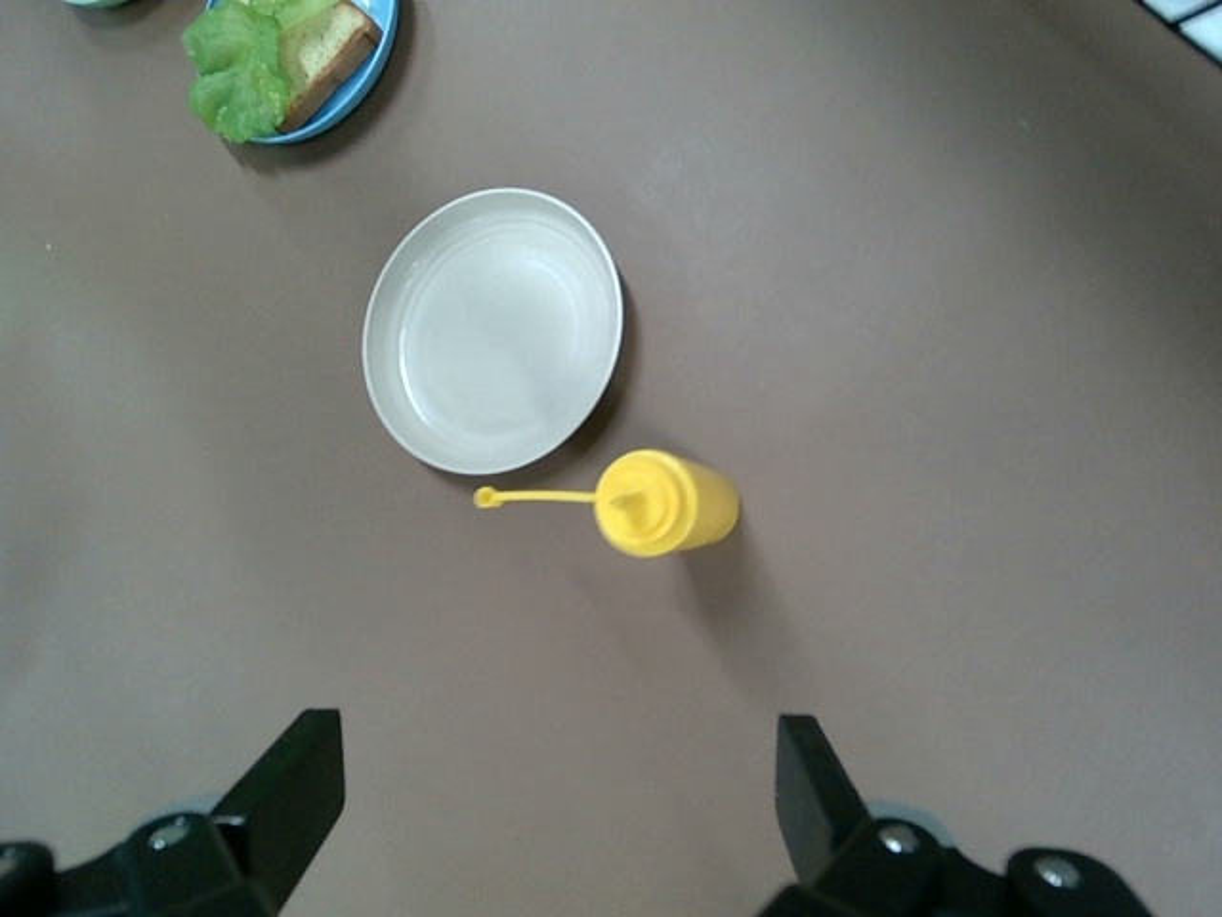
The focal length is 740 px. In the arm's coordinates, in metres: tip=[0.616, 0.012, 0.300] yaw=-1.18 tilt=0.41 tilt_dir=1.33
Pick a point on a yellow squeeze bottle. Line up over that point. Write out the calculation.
Yellow squeeze bottle: at (659, 505)
Spot straight below the gripper: (759, 614)
Offset right in the image ≈ -0.020 m
Offset up in the image ≈ 0.059 m
Image right, in the arm's axes = (cos(yaw), sin(yaw)) = (cos(-1.18), sin(-1.18)) = (0.381, -0.925)
Image up, in the arm's axes = (-sin(yaw), cos(yaw)) = (0.925, 0.381)
Move = offset right * image right + offset up * image up = -0.020 * (0.381, -0.925) + 0.059 * (0.925, 0.381) = (0.047, 0.041) m
Goal = tip + move = (0.616, 0.012) + (0.047, 0.041) = (0.663, 0.053) m
Length of the move = sqrt(0.047^2 + 0.041^2) = 0.062 m
Lined up already (within 0.02 m)? 0.062 >= 0.02, so no
